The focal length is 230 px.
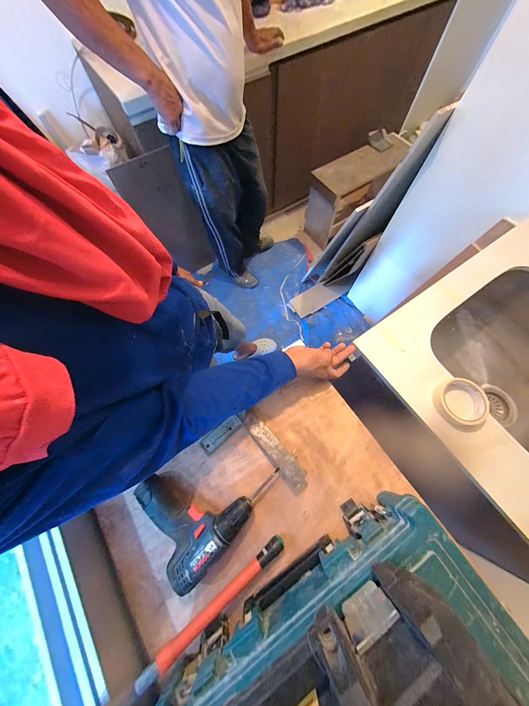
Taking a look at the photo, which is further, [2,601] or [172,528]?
[2,601]

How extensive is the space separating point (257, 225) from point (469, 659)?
1.580m

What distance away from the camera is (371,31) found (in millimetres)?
1226

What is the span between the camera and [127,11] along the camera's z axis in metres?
0.580

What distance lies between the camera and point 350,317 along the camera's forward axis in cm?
147.4

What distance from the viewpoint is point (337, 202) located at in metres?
1.397

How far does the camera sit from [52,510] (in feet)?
0.733

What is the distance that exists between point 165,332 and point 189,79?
82.0 centimetres

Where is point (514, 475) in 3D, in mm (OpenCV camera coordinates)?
(481, 235, 445)

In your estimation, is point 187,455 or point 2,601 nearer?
point 187,455

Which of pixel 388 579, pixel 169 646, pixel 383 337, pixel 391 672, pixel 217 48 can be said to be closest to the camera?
pixel 391 672

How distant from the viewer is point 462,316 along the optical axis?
773 mm

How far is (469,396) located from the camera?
1.559ft

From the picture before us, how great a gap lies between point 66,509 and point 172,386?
0.613ft

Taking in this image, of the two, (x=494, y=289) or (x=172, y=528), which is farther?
(x=494, y=289)

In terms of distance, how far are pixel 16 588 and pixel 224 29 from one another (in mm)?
2301

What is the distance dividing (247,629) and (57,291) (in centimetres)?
47.6

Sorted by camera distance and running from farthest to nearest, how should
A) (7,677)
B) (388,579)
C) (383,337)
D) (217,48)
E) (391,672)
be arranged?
(7,677)
(217,48)
(383,337)
(388,579)
(391,672)

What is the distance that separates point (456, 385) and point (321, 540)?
412 mm

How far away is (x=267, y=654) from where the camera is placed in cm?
29.5

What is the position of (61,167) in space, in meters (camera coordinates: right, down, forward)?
(-0.165, -0.150, 0.187)

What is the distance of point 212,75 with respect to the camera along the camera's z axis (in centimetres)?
68.0

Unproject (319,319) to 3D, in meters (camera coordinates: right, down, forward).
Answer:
(0.357, -0.217, 1.512)
